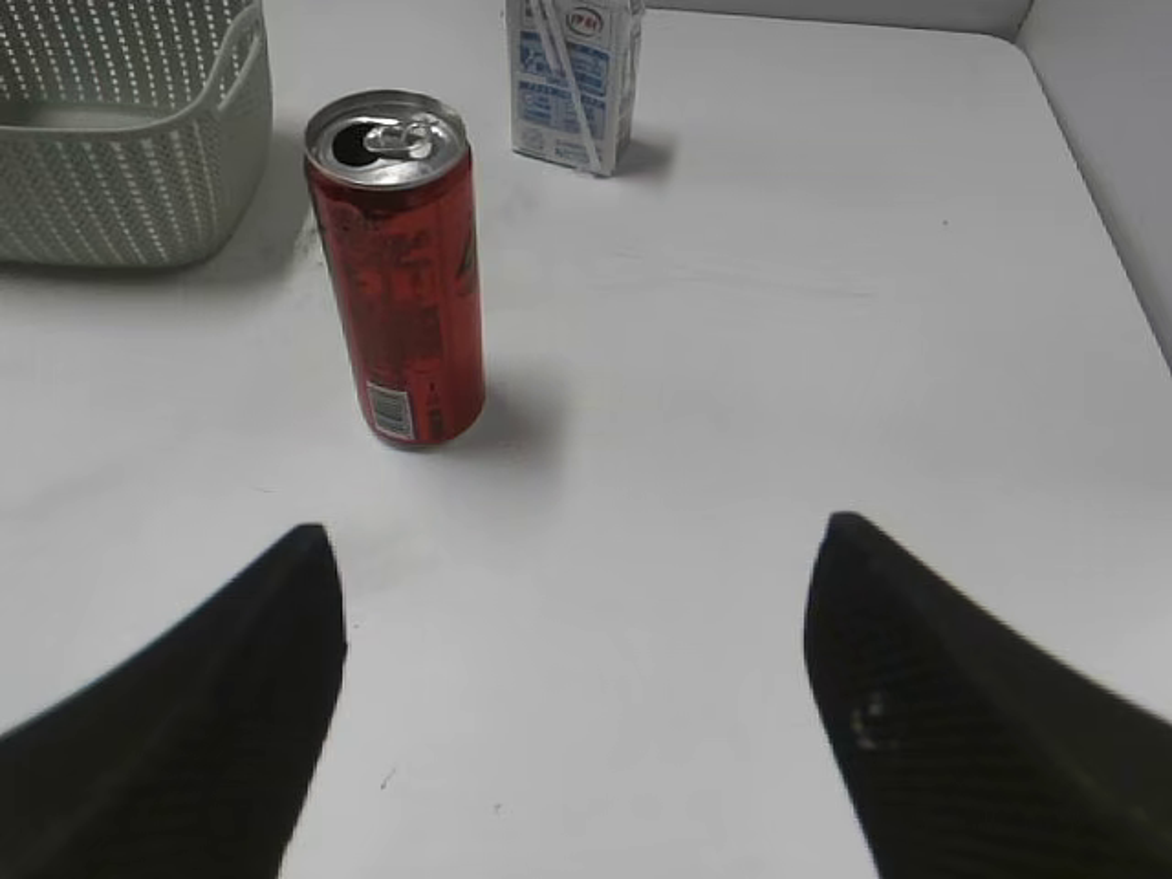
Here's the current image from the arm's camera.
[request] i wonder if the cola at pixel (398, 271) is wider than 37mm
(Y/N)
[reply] Y
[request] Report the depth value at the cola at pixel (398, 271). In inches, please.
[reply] 12.0in
